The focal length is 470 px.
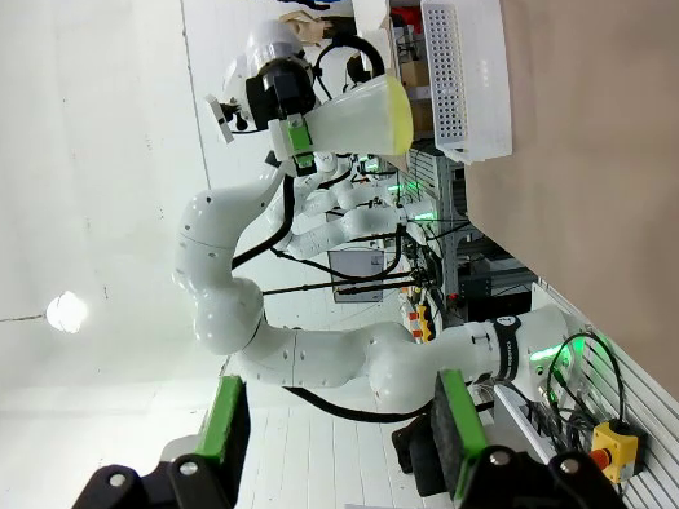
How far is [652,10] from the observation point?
29.9 centimetres

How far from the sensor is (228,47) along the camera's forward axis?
4071 millimetres

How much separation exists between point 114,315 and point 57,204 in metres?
1.39

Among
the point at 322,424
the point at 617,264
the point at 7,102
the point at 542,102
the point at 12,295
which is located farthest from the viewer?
the point at 12,295

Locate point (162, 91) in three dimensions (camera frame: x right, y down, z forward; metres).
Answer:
(-1.698, -1.595, 4.119)

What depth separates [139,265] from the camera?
15.301 feet

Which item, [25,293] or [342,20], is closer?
[342,20]

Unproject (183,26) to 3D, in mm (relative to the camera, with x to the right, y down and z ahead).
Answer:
(-1470, -2191, 3931)

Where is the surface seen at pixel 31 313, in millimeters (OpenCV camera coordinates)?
(-3616, 673, 4647)

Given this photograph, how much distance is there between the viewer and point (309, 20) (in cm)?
394.5

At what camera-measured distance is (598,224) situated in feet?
1.55

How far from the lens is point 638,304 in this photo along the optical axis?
40.7 cm

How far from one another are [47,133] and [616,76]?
5.00 metres

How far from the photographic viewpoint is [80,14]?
3.71 metres

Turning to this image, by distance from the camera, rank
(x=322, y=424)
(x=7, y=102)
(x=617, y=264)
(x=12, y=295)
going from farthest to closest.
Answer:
(x=12, y=295) > (x=7, y=102) > (x=322, y=424) > (x=617, y=264)

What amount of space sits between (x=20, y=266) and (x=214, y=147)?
8.828 ft

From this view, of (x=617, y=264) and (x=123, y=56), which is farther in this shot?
(x=123, y=56)

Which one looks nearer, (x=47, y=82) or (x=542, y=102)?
(x=542, y=102)

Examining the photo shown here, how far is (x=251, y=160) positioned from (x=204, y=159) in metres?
0.46

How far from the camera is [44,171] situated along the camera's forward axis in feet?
13.57

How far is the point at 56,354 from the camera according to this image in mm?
4558

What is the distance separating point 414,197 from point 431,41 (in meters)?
1.54

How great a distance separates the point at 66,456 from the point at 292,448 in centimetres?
179.5
